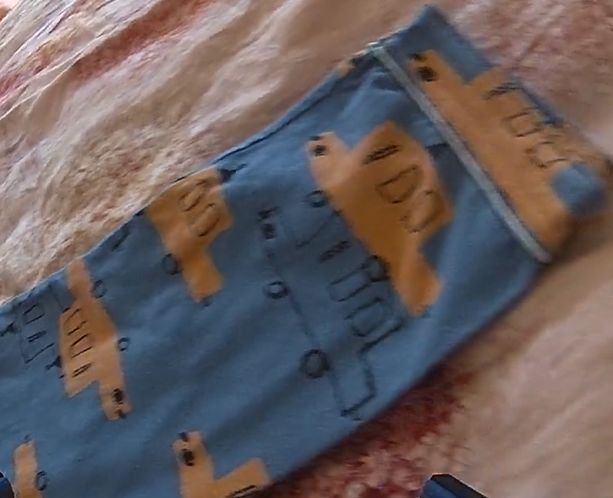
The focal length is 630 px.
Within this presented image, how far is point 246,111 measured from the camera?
0.328 metres

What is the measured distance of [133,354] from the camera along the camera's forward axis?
11.91 inches

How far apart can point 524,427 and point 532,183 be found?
0.085 metres

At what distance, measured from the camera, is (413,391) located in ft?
0.741

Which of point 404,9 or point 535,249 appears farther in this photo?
point 404,9

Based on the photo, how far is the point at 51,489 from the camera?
0.297 meters

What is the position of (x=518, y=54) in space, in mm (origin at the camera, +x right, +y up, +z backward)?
(91, 83, -250)

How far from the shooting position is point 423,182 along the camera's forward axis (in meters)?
0.248

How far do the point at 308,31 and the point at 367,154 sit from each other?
9.9cm

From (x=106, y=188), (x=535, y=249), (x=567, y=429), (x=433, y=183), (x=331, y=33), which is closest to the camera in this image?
(x=567, y=429)

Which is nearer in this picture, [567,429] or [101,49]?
[567,429]

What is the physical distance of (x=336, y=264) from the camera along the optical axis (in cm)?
25.9

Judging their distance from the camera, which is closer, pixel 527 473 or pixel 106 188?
pixel 527 473

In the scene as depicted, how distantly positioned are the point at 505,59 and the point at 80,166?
0.274 m

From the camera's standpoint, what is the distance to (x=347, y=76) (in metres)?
0.285

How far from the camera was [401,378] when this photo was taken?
0.223m

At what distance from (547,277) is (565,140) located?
0.175 ft

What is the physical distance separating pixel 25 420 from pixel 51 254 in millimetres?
105

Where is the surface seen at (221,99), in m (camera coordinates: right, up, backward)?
(-0.047, 0.085, -0.350)

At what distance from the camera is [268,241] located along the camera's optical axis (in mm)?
279

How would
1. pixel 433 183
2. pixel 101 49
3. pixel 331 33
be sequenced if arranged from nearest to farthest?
pixel 433 183, pixel 331 33, pixel 101 49

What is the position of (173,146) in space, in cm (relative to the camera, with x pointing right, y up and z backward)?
(-7.4, 5.9, -35.4)

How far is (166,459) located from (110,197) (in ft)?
0.549
